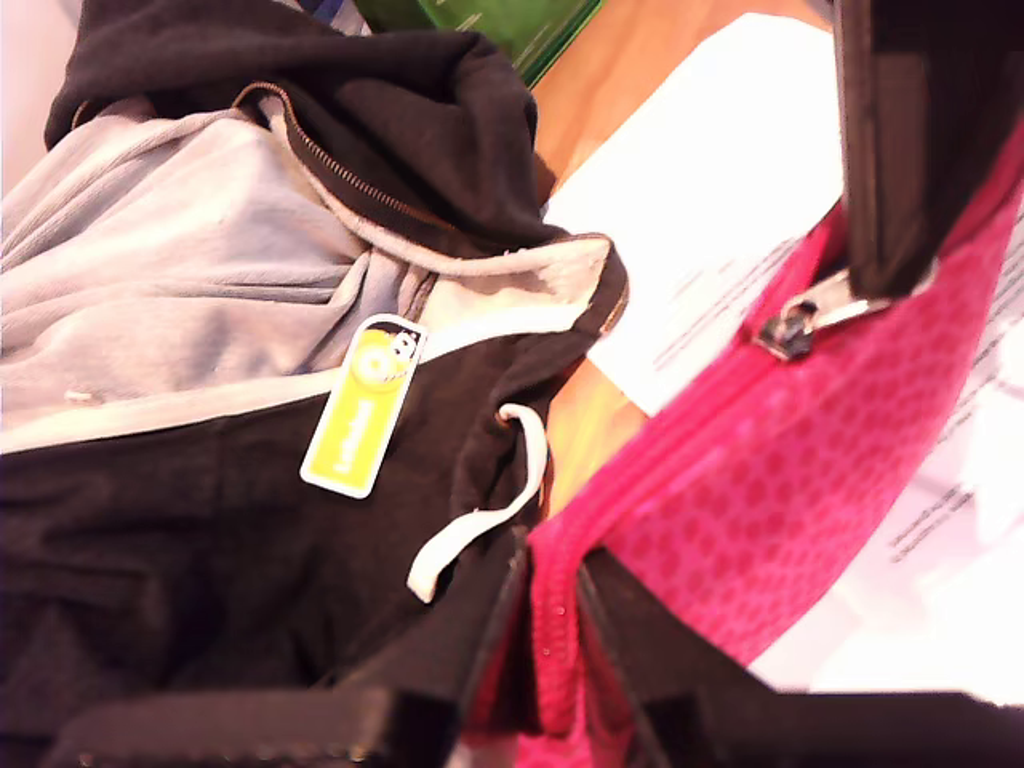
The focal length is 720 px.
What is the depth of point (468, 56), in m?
0.40
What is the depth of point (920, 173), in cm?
13.2
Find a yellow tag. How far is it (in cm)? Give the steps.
Position in the image: (343, 460)
Edges: (332, 491), (395, 316)
Size in the image = sqrt((395 - 332)**2 + (491 - 316)**2) = 186 px
Physical size ~ 10.1 cm
Depth = focal length * physical size / size in the image = 720 * 10.1 / 186 = 39.1 cm
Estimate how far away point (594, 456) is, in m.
0.34
